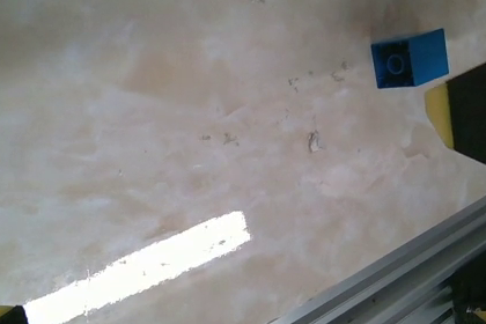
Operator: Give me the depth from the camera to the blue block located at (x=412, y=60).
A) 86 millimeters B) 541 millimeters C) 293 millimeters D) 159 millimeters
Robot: C)
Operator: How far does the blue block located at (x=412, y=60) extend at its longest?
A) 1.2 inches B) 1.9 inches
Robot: B)
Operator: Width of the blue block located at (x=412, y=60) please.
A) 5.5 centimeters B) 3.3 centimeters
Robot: B)
